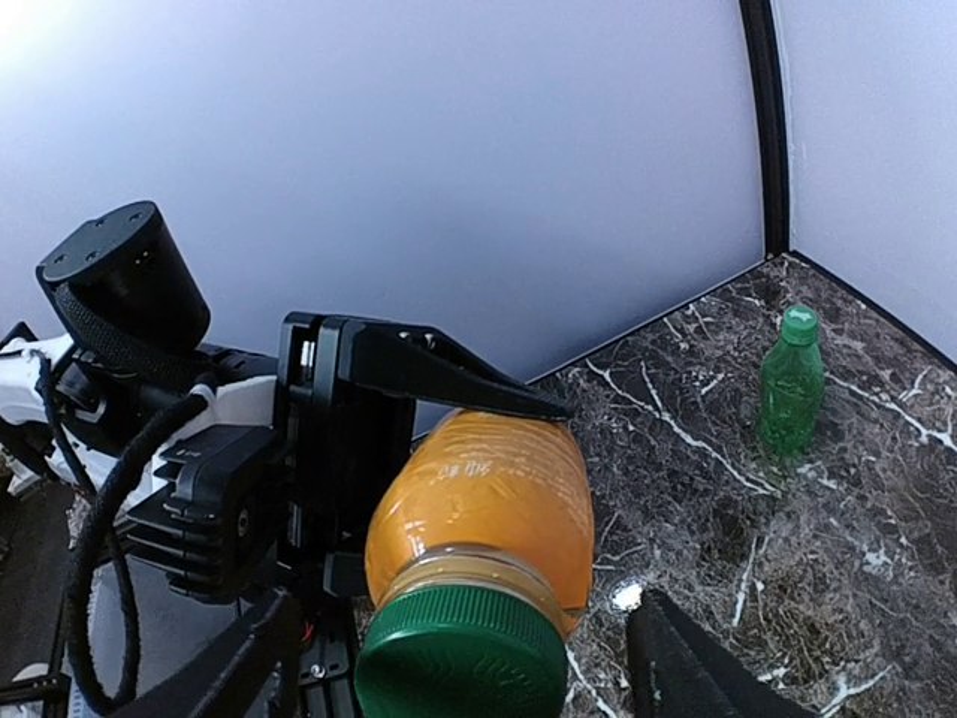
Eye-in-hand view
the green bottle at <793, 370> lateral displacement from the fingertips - 10.6 inches to the right
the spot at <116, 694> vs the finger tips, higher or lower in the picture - lower
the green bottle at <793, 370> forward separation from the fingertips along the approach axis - 10.3 inches
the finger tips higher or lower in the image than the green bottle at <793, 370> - lower
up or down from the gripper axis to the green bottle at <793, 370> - down
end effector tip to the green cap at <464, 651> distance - 0.6 inches
